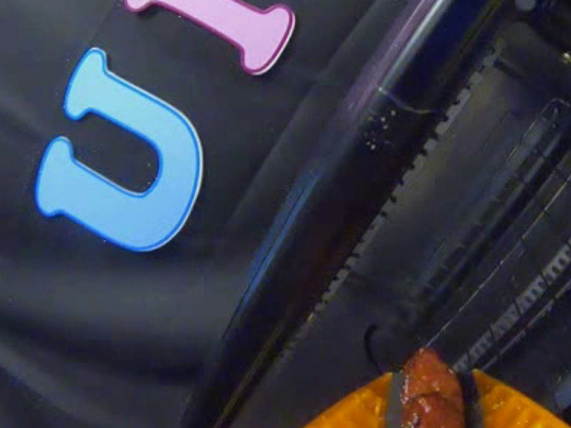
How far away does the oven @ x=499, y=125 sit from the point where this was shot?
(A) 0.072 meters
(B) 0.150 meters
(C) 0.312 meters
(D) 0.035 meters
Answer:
C
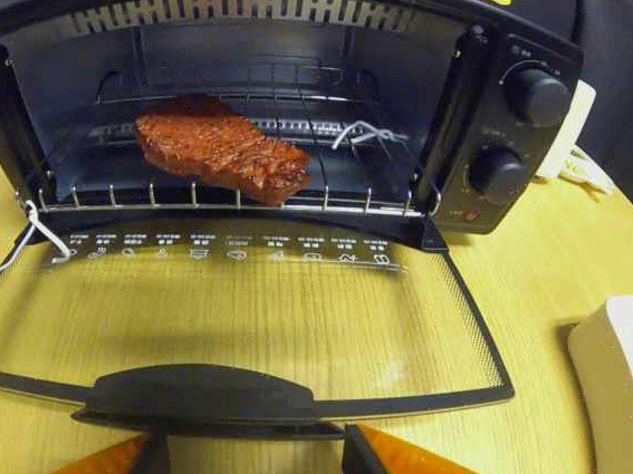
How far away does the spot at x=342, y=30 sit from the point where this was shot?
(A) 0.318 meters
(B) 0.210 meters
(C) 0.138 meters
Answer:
A
